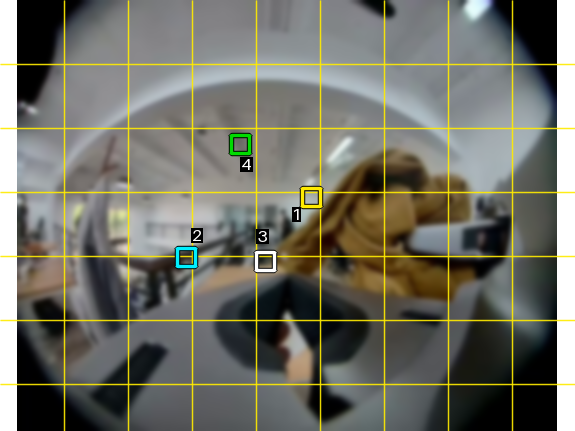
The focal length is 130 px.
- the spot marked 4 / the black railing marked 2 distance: 12.3 ft
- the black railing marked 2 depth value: 2.9 ft
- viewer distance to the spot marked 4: 11.8 ft
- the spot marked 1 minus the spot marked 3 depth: 9.3 ft
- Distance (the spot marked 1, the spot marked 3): 13.6 ft
